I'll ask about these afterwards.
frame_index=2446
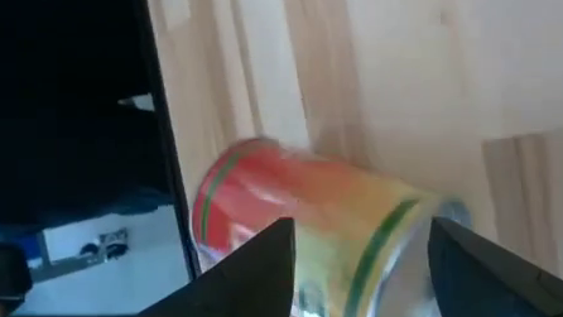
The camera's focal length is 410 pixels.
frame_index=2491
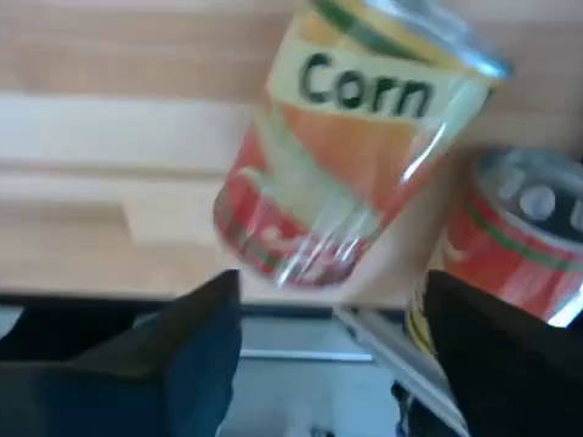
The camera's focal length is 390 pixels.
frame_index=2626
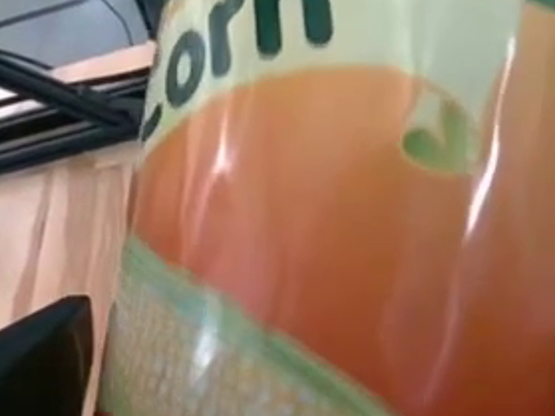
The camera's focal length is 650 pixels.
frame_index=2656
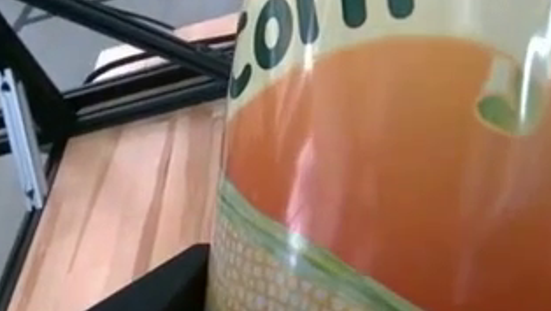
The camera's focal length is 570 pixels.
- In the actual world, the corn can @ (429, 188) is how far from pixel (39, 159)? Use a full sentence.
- A straight line from the corn can @ (429, 188) to pixel (39, 159) would be 0.640 metres long.
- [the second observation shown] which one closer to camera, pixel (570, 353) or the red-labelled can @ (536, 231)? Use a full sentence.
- Between pixel (570, 353) and the red-labelled can @ (536, 231), the lens is nearest to pixel (570, 353).
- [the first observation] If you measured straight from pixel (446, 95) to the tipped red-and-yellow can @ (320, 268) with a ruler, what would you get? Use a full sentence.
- Going straight from pixel (446, 95) to the tipped red-and-yellow can @ (320, 268) covers 0.085 metres.
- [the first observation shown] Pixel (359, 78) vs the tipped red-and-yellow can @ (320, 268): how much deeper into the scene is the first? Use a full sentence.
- Depth-wise, pixel (359, 78) exceeds the tipped red-and-yellow can @ (320, 268) by 0.057 metres.
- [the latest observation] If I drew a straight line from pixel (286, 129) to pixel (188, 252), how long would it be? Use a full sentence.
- Pixel (188, 252) lies at a distance from pixel (286, 129) of about 0.036 metres.
